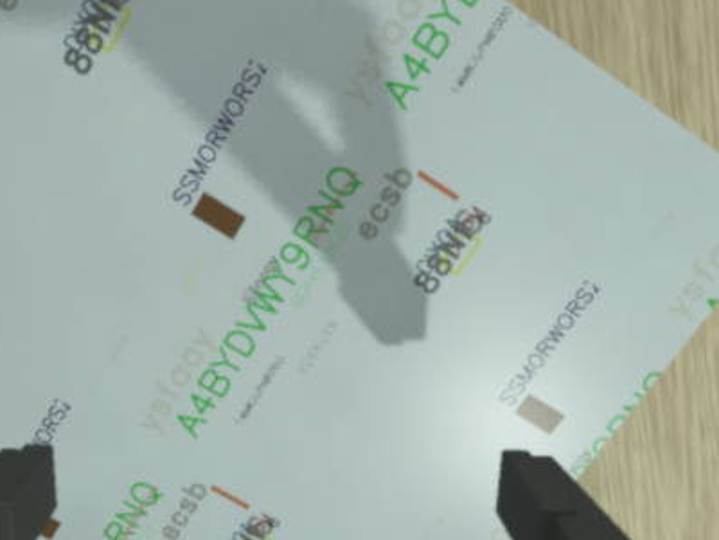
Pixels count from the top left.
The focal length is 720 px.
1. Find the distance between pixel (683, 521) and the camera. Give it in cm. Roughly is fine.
around 23 centimetres
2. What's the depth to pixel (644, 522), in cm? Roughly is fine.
around 22 centimetres
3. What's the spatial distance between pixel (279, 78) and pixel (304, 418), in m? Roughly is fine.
around 0.09 metres
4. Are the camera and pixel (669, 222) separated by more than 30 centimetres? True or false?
false
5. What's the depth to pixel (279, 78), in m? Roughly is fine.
around 0.19 metres
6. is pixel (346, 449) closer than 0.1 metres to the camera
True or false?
false
